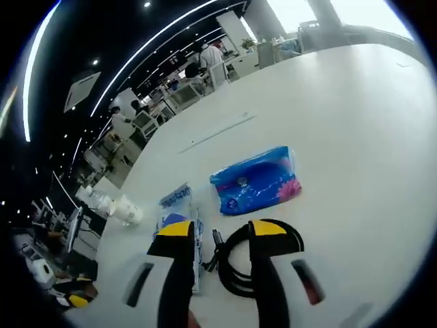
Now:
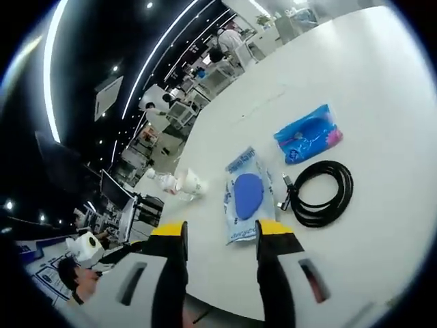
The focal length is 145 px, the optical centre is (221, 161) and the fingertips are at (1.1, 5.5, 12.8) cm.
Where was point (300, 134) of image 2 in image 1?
[245, 180]
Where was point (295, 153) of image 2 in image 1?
[235, 203]
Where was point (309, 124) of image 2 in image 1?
[258, 169]
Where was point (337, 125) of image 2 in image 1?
[296, 175]
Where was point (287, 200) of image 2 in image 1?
[214, 261]
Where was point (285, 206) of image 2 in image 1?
[210, 267]
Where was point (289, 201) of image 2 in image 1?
[216, 261]
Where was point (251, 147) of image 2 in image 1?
[187, 184]
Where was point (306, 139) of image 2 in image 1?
[252, 188]
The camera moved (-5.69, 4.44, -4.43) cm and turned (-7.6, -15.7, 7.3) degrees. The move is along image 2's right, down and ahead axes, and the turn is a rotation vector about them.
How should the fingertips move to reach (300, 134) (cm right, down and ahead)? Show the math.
In image 1: (245, 180)
Lens distortion: too large to triangulate
Depth by eye: about 24.5 cm
Right of the camera: about 15.1 cm
Down from the camera: about -5.2 cm
Offset = (right, down, depth) - fingertips = (15.1, -5.2, 24.5) - (1.1, 5.5, 12.8) = (14.0, -10.7, 11.7) cm
Would the fingertips close on that exact spot? no
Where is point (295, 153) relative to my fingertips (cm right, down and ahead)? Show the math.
In image 1: (235, 203)
Lens distortion: too large to triangulate
Depth by eye: about 25.0 cm
Right of the camera: about 14.1 cm
Down from the camera: about -1.5 cm
Offset = (right, down, depth) - fingertips = (14.1, -1.5, 25.0) - (1.1, 5.5, 12.8) = (13.0, -7.0, 12.2) cm
Would the fingertips close on that exact spot? no
